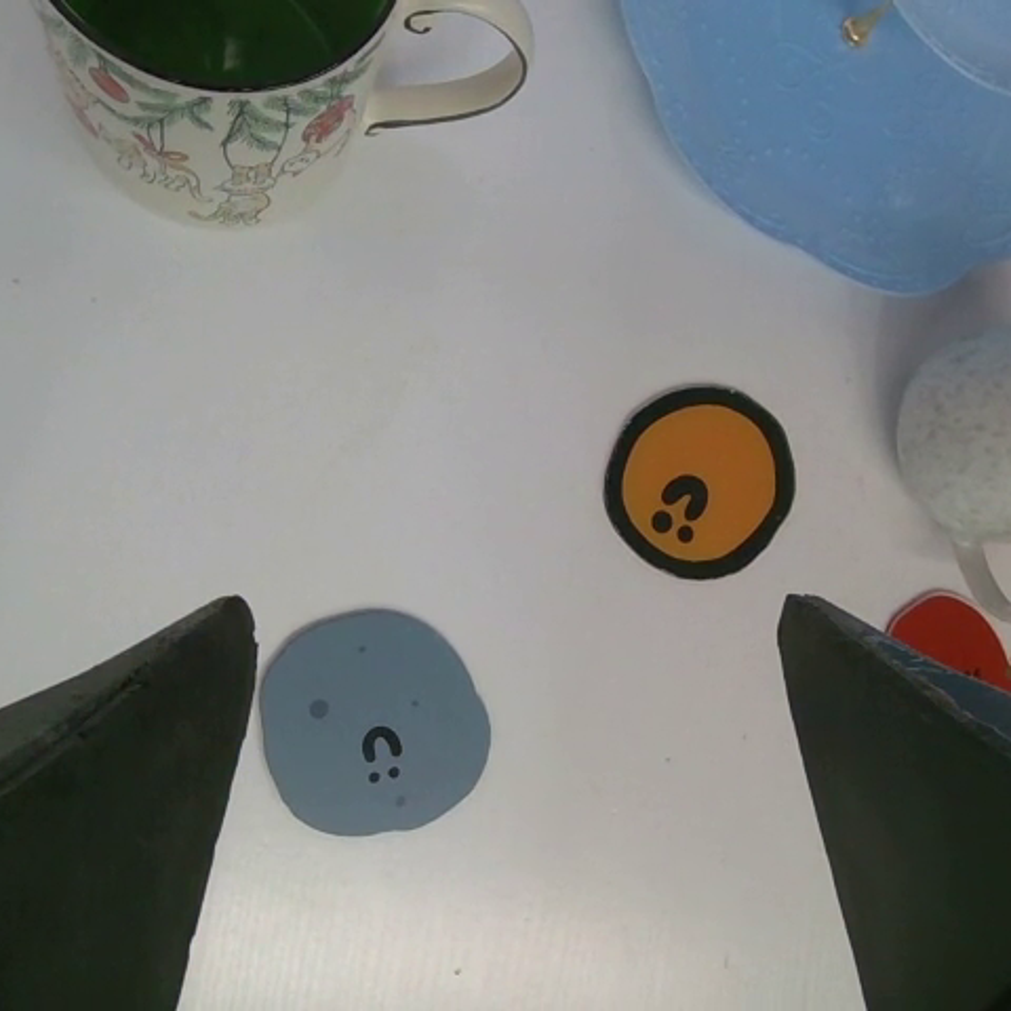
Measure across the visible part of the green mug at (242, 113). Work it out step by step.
True size ~ 13.5 cm
Edge pixels: (74, 113), (477, 113)
Size in the image = 477 - 74 = 403 px
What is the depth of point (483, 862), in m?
0.36
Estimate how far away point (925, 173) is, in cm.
43.4
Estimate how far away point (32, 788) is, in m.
0.08
